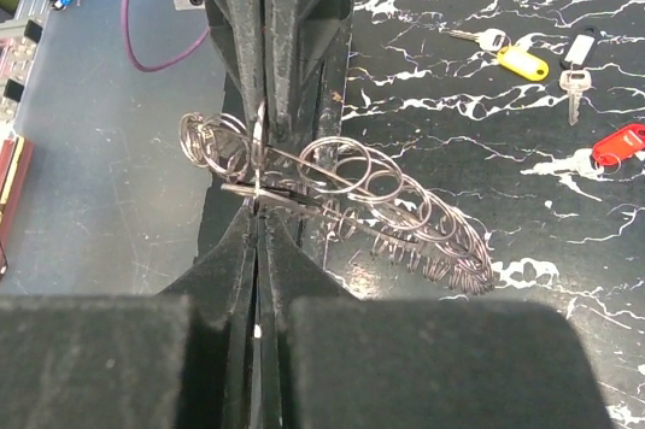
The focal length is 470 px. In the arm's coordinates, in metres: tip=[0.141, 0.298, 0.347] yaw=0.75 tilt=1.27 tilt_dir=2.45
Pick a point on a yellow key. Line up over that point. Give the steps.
Yellow key: pixel (516, 58)
Where the gripper would land: (401, 299)
Offset right in the image ≈ 0.134 m
Offset up in the image ≈ 0.220 m
Image right, in the arm's axes = (cos(yaw), sin(yaw)) = (cos(0.75), sin(0.75)) = (0.732, 0.682)
Image up, in the arm's axes = (-sin(yaw), cos(yaw)) = (-0.682, 0.732)
Move = offset right × image right + offset up × image up = 0.134 × (0.732, 0.682) + 0.220 × (-0.682, 0.732) = (-0.052, 0.252) m
Target = tip + move = (0.141, 0.298) + (-0.052, 0.252) = (0.089, 0.550) m
Length of the move = √((-0.052)² + 0.252²) = 0.257 m
Lined up before the move (within 0.02 m)? 0.257 ≥ 0.02, so no
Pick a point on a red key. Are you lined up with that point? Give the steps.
Red key: pixel (617, 147)
Where the gripper would land: (401, 299)
Offset right in the image ≈ 0.194 m
Offset up in the image ≈ 0.117 m
Image right, in the arm's axes = (cos(yaw), sin(yaw)) = (cos(0.75), sin(0.75)) = (0.732, 0.682)
Image up, in the arm's axes = (-sin(yaw), cos(yaw)) = (-0.682, 0.732)
Move = offset right × image right + offset up × image up = 0.194 × (0.732, 0.682) + 0.117 × (-0.682, 0.732) = (0.062, 0.218) m
Target = tip + move = (0.141, 0.298) + (0.062, 0.218) = (0.203, 0.516) m
Length of the move = √(0.062² + 0.218²) = 0.227 m
Lined up (within 0.02 m)? 0.227 ≥ 0.02, so no
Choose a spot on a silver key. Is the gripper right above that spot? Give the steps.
Silver key: pixel (574, 81)
Where the gripper would land: (401, 299)
Offset right in the image ≈ 0.177 m
Offset up in the image ≈ 0.187 m
Image right, in the arm's axes = (cos(yaw), sin(yaw)) = (cos(0.75), sin(0.75)) = (0.732, 0.682)
Image up, in the arm's axes = (-sin(yaw), cos(yaw)) = (-0.682, 0.732)
Move = offset right × image right + offset up × image up = 0.177 × (0.732, 0.682) + 0.187 × (-0.682, 0.732) = (0.002, 0.258) m
Target = tip + move = (0.141, 0.298) + (0.002, 0.258) = (0.143, 0.556) m
Length of the move = √(0.002² + 0.258²) = 0.258 m
Lined up (within 0.02 m)? 0.258 ≥ 0.02, so no
